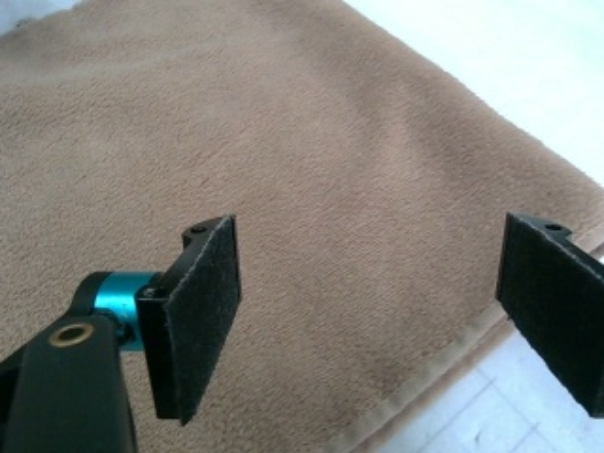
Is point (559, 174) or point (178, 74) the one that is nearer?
point (559, 174)

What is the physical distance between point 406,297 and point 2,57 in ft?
1.051

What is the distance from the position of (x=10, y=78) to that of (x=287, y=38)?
18.7 cm

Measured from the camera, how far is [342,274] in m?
0.170

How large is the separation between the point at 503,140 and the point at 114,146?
0.666ft

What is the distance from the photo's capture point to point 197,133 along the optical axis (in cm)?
23.2

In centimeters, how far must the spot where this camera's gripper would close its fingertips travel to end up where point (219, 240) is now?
3.7

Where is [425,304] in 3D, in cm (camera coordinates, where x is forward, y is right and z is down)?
(15.2, 4.7, 3.0)

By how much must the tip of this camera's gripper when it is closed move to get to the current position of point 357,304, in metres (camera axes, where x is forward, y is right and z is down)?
(0.049, 0.007, 0.024)

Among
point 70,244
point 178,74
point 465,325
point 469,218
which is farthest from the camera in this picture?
point 178,74

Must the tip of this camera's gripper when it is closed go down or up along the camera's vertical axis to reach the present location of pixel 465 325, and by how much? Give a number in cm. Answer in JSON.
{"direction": "down", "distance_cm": 2.9}

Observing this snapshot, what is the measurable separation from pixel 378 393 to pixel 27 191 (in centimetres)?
20.7

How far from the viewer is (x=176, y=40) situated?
0.282 meters

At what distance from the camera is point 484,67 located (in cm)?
23.8

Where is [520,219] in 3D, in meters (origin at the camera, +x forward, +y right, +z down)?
(0.094, 0.052, -0.002)

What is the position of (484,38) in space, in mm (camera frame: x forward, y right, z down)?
(252, 115, -119)

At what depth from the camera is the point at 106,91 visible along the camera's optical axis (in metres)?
0.263

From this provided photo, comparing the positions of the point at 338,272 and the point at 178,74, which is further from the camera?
the point at 178,74

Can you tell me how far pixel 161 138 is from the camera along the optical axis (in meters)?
0.234

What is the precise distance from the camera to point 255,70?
25.3 cm

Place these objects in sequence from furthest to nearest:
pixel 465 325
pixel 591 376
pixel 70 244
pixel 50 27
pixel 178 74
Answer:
pixel 50 27 > pixel 178 74 > pixel 70 244 > pixel 465 325 > pixel 591 376

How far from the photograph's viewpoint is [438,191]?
0.178m

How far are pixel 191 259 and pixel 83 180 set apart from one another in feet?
0.568

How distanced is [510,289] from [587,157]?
0.138m

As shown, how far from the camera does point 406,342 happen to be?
5.76 inches

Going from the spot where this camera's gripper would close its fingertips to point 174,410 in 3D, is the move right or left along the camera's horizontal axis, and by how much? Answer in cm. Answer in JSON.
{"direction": "left", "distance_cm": 3.8}

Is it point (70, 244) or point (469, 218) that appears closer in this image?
point (469, 218)
